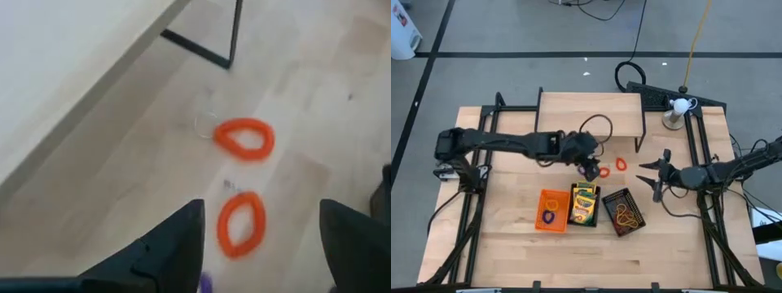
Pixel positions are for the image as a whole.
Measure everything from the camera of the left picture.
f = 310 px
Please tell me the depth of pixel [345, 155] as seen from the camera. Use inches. 11.6in, roughly.
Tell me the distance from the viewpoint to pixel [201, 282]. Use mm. The camera is 250mm from pixel [201, 282].
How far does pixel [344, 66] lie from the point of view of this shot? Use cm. It's roughly 34.0cm from the lens.
